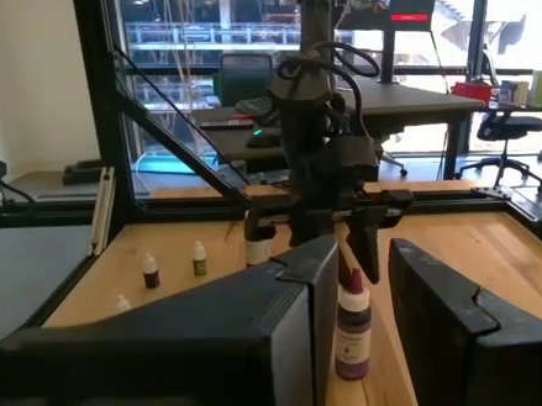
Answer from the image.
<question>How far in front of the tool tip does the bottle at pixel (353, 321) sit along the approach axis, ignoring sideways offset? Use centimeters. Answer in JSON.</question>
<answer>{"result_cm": 21.4}</answer>
